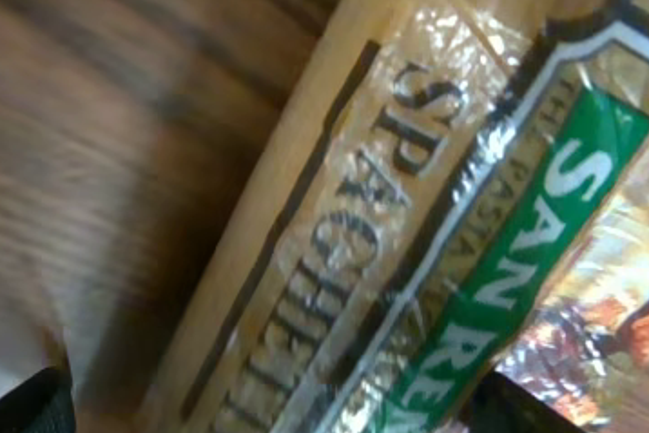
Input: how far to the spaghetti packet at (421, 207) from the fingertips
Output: ~44 mm
